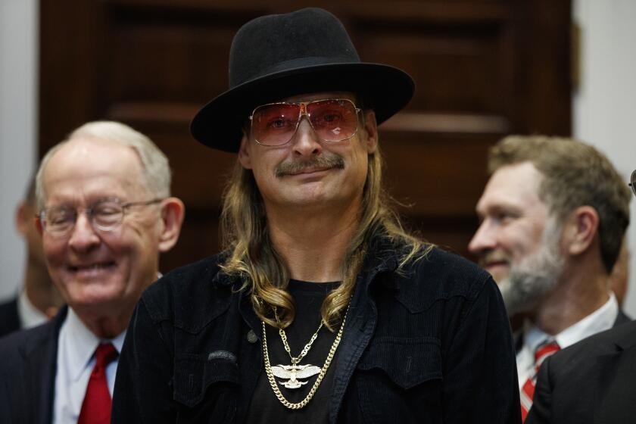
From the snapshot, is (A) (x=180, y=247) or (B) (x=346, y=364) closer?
(B) (x=346, y=364)

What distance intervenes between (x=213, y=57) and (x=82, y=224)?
2.24m

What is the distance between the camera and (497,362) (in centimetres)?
435

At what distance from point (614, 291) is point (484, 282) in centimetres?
284

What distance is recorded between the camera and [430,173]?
26.2ft

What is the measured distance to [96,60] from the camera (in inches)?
301

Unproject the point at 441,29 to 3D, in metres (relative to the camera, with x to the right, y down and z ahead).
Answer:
(0.53, -0.78, 8.04)

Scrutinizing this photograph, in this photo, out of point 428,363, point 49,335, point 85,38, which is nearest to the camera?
point 428,363

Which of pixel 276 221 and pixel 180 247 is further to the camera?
pixel 180 247

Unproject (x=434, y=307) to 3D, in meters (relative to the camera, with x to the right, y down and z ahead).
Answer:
(0.27, 0.22, 4.41)

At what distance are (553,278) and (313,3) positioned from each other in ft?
6.64

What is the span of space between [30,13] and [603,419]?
397cm

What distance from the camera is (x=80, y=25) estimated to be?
25.0ft

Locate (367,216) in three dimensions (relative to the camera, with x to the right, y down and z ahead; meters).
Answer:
(0.13, 0.01, 4.81)

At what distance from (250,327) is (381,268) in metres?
0.35

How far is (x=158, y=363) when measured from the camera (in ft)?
14.9

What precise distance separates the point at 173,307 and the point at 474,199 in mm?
3511

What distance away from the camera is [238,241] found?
4875 mm

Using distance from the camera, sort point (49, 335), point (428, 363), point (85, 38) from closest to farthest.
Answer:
1. point (428, 363)
2. point (49, 335)
3. point (85, 38)

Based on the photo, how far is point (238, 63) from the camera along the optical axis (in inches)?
187

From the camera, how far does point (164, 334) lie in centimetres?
456

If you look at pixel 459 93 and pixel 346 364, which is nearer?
pixel 346 364

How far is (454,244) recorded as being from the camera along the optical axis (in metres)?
7.96
